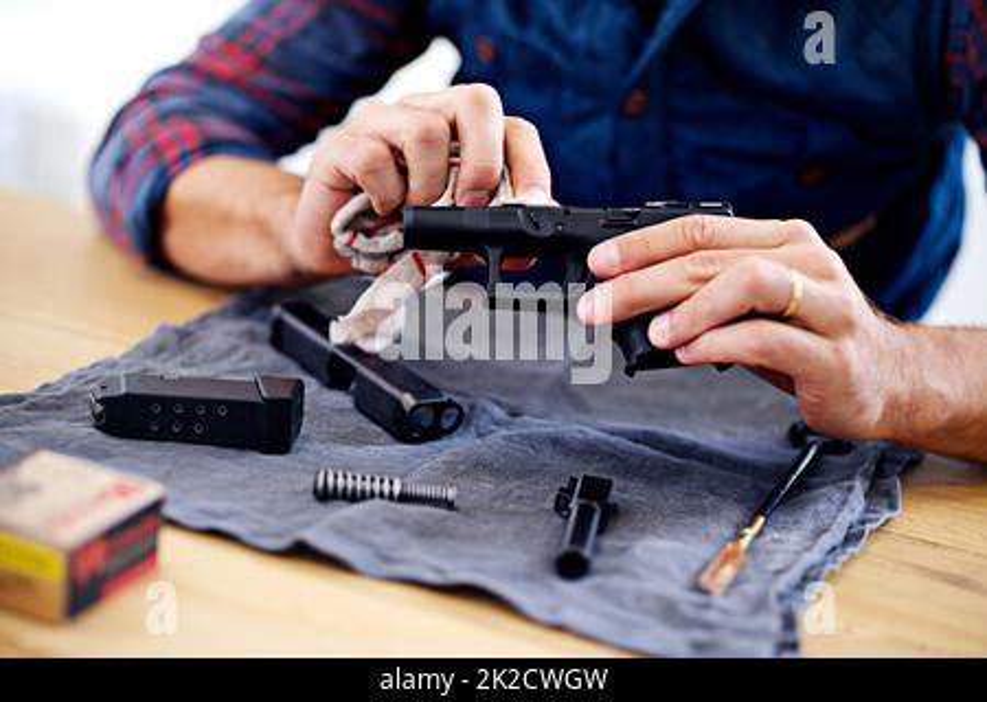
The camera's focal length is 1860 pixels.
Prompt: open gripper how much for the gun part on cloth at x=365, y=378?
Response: about 26 millimeters

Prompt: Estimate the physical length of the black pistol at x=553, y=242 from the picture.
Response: about 152 millimeters

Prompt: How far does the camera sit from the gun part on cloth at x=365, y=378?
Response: about 921 millimeters

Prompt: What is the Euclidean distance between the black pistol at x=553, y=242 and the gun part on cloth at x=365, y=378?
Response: about 122 millimeters

